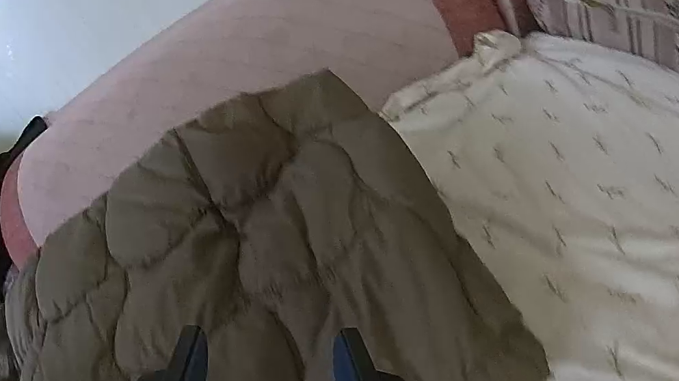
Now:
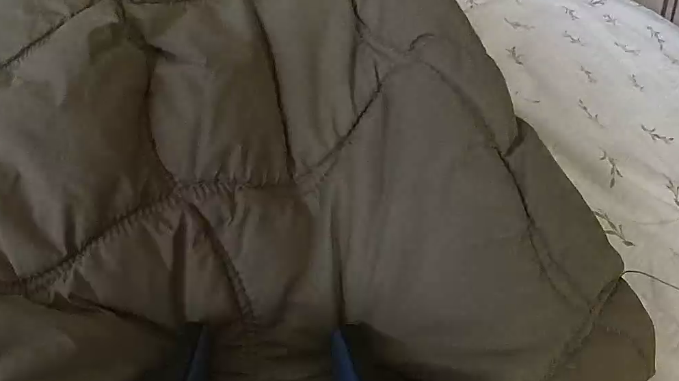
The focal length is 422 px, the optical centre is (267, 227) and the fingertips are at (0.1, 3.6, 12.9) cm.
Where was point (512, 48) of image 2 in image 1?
[496, 145]
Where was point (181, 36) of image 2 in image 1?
[255, 222]
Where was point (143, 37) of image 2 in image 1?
[236, 229]
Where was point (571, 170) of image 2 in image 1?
[527, 248]
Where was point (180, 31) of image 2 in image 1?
[255, 219]
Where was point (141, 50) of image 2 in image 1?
[233, 239]
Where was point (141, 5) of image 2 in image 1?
[231, 210]
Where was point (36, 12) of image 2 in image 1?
[169, 227]
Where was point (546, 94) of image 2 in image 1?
[516, 186]
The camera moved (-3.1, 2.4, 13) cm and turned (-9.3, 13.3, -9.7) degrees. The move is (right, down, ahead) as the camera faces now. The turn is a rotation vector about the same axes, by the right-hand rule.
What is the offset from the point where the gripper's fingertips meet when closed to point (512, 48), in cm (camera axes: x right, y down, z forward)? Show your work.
Match in image 1: (496, 145)
Lens distortion: too large to triangulate
Estimated depth ≈ 24.7 cm
Right of the camera ≈ 17.7 cm
Down from the camera ≈ -13.0 cm
Offset = (right, down, depth) - fingertips = (17.7, -13.0, 24.7) - (0.1, 3.6, 12.9) = (17.6, -16.6, 11.8) cm
Between the fingers? no
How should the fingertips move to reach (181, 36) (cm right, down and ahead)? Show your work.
Match in image 1: (255, 222)
Lens distortion: too large to triangulate
Estimated depth ≈ 13.8 cm
Right of the camera ≈ -3.1 cm
Down from the camera ≈ -6.9 cm
Offset = (right, down, depth) - fingertips = (-3.1, -6.9, 13.8) - (0.1, 3.6, 12.9) = (-3.2, -10.5, 0.9) cm
Between the fingers? no
